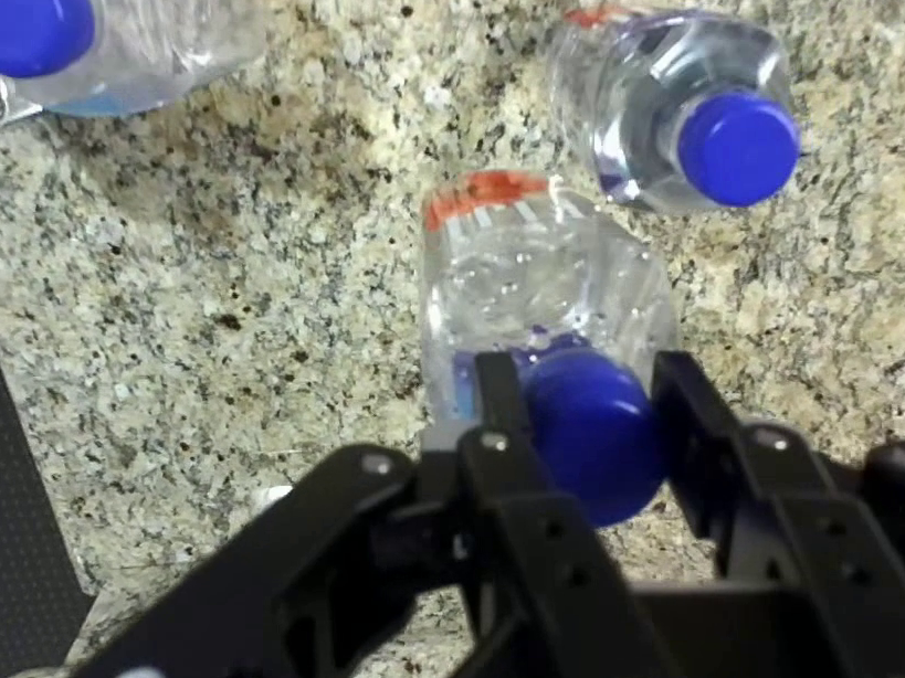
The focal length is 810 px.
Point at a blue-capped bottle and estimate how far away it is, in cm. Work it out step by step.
Pixel: (667, 78)
Endpoints: (665, 11), (684, 211)
Apparent span = sqrt((684 - 665)^2 + (211 - 11)^2) = 201 px
True span ≈ 6.2 cm
Depth = focal length * true span / apparent span = 810 * 6.2 / 201 = 25.0 cm
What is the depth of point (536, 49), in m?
0.381
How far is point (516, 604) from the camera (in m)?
0.089
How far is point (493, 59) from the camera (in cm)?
38.2
